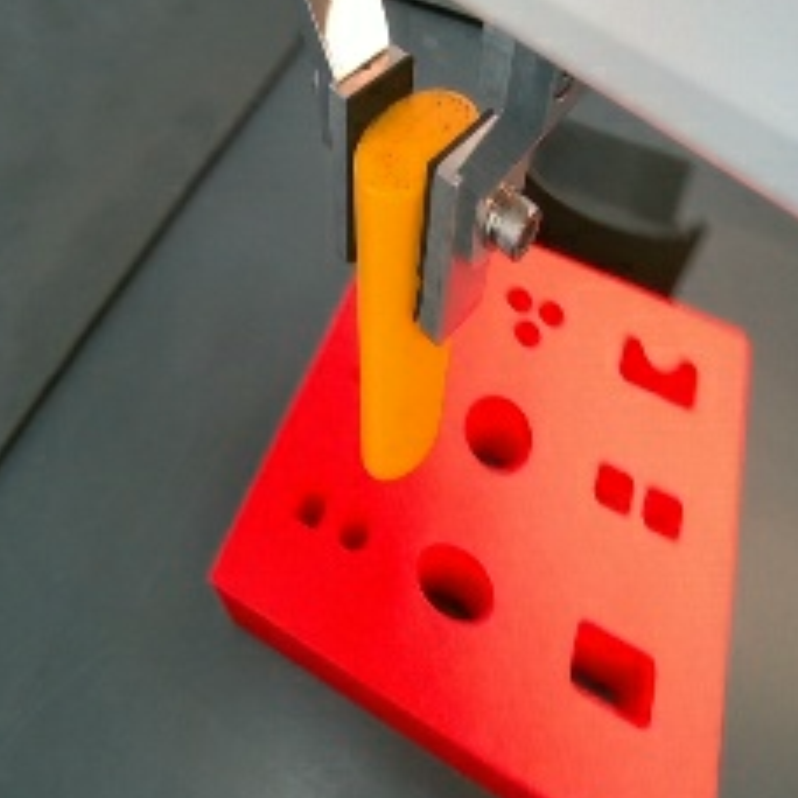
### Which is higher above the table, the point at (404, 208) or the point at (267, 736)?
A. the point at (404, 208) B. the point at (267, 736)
A

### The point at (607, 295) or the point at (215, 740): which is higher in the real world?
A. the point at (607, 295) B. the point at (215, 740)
A

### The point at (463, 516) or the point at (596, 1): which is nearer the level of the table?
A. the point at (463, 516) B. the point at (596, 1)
A

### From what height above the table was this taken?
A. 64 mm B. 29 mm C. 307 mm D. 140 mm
C

